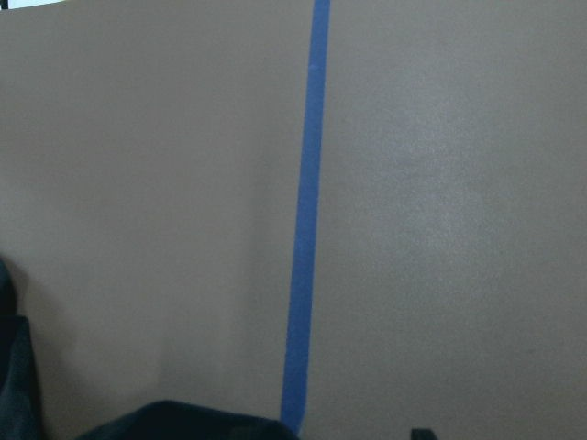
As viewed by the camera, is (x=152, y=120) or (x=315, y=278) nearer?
(x=315, y=278)

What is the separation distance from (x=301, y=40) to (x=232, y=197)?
4.19 inches

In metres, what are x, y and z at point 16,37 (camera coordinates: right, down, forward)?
(-0.200, -0.131, 0.303)

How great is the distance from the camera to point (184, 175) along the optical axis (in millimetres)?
224

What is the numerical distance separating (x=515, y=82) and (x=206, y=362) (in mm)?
198

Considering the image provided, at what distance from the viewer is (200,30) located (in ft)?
0.884

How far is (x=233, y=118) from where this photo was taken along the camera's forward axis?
0.234 meters

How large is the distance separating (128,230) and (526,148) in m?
0.196

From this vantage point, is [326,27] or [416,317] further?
[326,27]

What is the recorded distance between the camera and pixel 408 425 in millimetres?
157

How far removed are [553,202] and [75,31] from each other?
1.020 ft

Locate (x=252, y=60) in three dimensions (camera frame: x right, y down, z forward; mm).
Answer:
(-25, -94, 250)

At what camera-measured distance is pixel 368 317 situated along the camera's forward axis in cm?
17.6

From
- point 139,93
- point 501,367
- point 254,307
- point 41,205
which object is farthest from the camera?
point 139,93

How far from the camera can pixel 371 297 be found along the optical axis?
0.179 metres

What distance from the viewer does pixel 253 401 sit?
6.72 inches

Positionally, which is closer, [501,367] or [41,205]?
[501,367]

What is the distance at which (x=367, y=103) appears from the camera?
0.727ft

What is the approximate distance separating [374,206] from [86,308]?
14.5 centimetres

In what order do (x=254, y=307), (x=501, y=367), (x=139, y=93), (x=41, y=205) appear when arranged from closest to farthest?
(x=501, y=367), (x=254, y=307), (x=41, y=205), (x=139, y=93)

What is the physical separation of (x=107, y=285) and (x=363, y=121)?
0.495 ft

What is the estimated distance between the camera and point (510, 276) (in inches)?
6.79

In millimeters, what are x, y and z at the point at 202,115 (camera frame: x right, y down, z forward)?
(-52, -59, 240)
